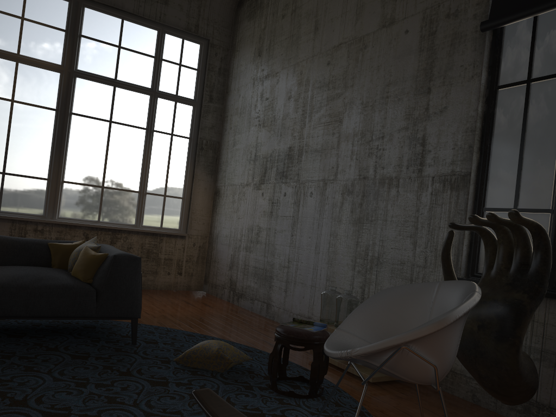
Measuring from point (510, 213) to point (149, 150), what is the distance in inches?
241

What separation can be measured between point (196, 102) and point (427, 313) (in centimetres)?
639

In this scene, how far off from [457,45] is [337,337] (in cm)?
301

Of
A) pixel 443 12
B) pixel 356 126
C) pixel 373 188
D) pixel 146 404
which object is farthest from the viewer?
pixel 356 126

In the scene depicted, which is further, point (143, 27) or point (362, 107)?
point (143, 27)

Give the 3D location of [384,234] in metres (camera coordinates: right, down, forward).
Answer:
(1.07, 0.11, 4.87)

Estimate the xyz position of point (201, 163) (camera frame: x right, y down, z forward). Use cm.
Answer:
(-132, -105, 831)

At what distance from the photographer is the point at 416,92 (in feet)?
15.4

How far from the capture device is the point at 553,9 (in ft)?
11.6

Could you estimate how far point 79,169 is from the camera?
734cm

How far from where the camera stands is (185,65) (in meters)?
8.16

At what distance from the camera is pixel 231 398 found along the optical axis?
334cm

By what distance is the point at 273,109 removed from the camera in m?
7.02

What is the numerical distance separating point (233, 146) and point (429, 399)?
5.35 m

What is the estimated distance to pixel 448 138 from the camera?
4325 mm

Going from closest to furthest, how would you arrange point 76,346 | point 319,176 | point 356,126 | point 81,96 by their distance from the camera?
point 76,346, point 356,126, point 319,176, point 81,96

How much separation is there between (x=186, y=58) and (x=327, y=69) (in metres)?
3.19

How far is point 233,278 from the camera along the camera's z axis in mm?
7525

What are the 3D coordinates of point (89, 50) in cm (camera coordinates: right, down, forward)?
(-288, -265, 734)

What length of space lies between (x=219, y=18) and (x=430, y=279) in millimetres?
6222

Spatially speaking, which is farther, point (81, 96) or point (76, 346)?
point (81, 96)

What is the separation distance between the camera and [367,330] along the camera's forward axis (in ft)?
9.66

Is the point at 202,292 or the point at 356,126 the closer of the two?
the point at 356,126
